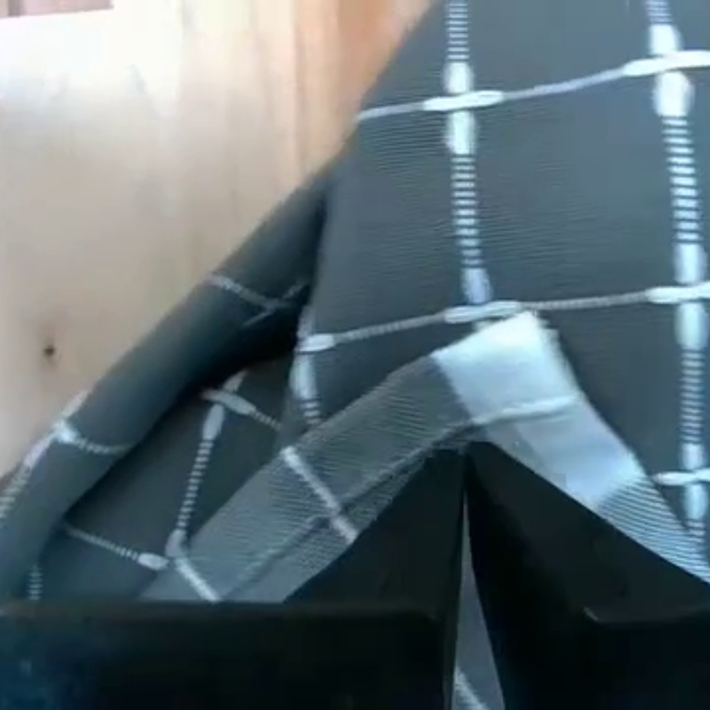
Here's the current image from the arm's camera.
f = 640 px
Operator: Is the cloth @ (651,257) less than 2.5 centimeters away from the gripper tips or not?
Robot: no
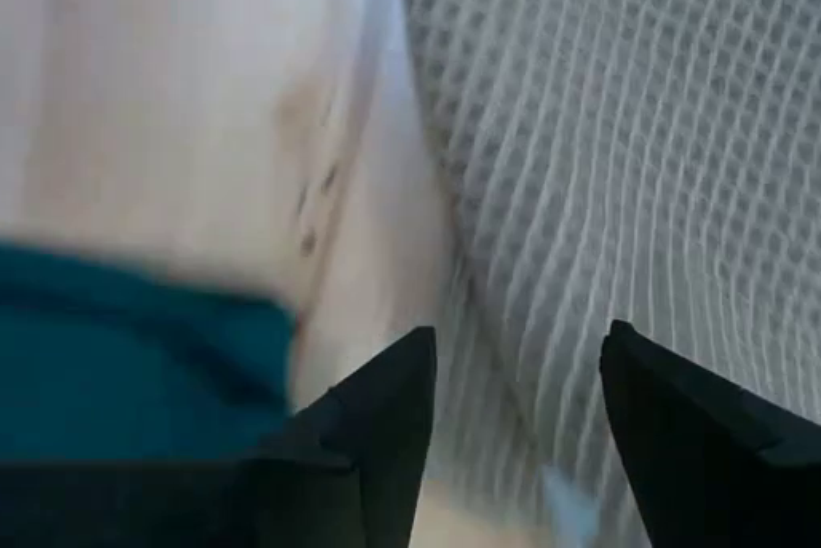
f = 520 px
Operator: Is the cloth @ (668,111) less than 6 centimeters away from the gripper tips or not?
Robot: no
